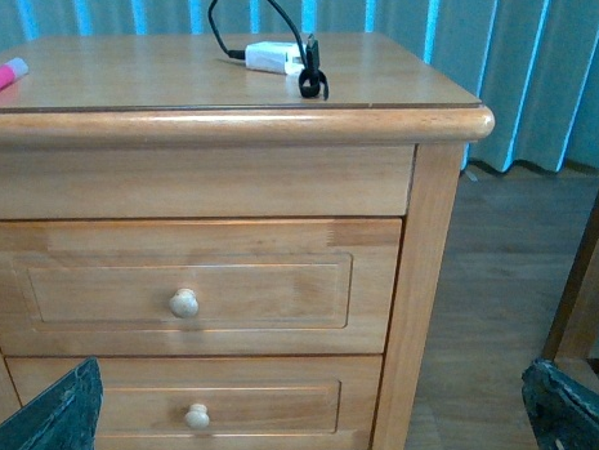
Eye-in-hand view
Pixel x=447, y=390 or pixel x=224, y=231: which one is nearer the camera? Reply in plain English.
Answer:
Out of pixel x=447, y=390 and pixel x=224, y=231, closest to the camera is pixel x=224, y=231.
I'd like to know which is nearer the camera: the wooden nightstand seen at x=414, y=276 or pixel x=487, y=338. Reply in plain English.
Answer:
Between the wooden nightstand seen at x=414, y=276 and pixel x=487, y=338, the lens is nearest to the wooden nightstand seen at x=414, y=276.
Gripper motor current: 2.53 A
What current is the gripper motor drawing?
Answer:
The gripper motor is drawing 2.53 A.
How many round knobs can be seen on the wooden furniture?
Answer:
Two knobs
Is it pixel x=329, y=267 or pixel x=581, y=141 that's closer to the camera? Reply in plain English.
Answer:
In the comparison between pixel x=329, y=267 and pixel x=581, y=141, the closer to the camera is pixel x=329, y=267.
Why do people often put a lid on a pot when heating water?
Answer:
A lid keeps heat and steam in, so the water boils sooner.
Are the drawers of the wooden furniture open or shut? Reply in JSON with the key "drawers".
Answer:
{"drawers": "shut"}
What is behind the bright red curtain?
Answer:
The curtain is blue-teal, not red, and what's behind it can't be seen.
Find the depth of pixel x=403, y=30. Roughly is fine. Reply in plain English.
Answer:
The distance between the lens and pixel x=403, y=30 is 58 in.
